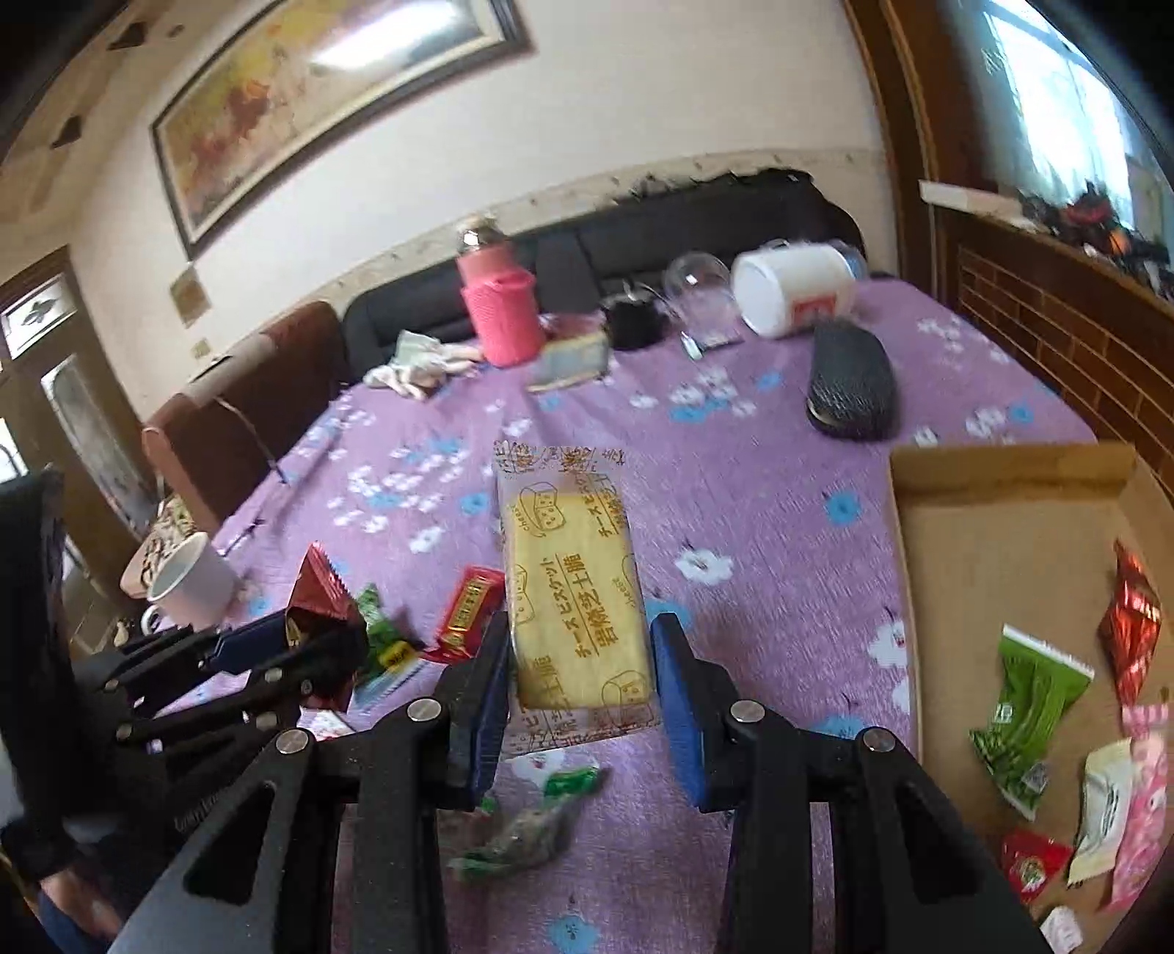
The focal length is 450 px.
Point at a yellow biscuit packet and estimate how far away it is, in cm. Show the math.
Position in the image: (573, 588)
Opposite edges: (508, 581), (635, 568)
Size in pixels = sqrt((635 - 508)^2 + (581 - 568)^2) = 128 px
Actual size ≈ 3.5 cm
Distance = focal length * actual size / size in pixels = 450 * 3.5 / 128 = 12.3 cm
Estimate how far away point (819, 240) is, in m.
1.07
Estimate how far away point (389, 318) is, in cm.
144.8
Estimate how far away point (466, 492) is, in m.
0.33
